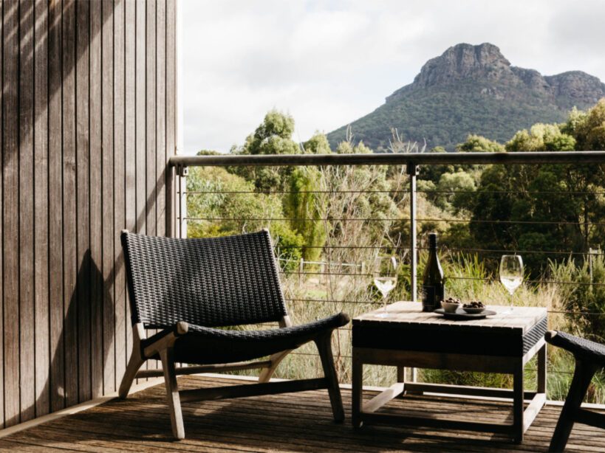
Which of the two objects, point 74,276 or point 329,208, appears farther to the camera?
point 329,208

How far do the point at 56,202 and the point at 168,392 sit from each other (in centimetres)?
85

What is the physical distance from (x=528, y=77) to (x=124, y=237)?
2065 centimetres

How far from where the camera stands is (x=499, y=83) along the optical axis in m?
20.8

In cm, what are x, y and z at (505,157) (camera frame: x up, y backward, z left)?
(27, -289, -79)

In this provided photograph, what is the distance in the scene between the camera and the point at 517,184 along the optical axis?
45.7ft

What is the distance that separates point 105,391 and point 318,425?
999mm

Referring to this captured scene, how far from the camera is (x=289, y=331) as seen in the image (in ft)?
8.40

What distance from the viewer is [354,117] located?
22.5 meters

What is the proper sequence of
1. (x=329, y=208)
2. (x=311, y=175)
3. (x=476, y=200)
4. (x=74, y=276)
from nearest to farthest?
(x=74, y=276) < (x=329, y=208) < (x=311, y=175) < (x=476, y=200)

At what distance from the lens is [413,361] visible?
241cm

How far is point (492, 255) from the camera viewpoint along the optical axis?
12481mm

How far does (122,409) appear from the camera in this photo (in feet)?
9.41

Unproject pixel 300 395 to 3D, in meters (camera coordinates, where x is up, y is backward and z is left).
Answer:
(-0.69, -3.05, 0.01)

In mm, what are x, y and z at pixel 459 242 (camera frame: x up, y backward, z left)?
(-286, -13317, -2835)

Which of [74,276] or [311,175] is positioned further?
[311,175]

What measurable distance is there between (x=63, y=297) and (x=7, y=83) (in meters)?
0.82

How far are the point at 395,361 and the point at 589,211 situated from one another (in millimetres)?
11834

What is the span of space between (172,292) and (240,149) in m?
17.2

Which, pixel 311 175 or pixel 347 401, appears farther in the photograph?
pixel 311 175

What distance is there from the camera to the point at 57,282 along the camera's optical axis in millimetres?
2813

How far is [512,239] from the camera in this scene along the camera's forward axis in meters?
13.3

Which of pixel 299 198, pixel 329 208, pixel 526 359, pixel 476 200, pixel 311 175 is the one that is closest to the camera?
pixel 526 359
